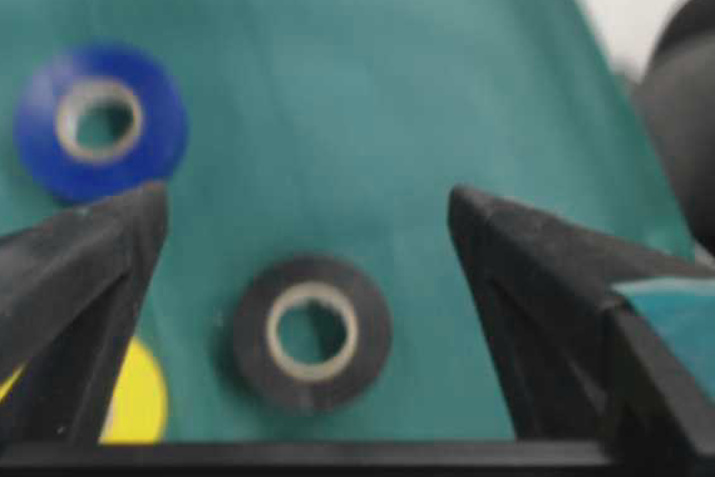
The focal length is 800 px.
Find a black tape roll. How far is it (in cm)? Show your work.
Location: (304, 388)
Edge pixels: (233, 335), (390, 335)
Size in pixels = 390 - 233 = 157 px
Actual size ≈ 6.6 cm
Depth = focal length · actual size / size in pixels = 800 · 6.6 / 157 = 33.6 cm
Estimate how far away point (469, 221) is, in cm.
15.5
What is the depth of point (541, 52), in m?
0.397
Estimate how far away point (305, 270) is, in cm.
34.5
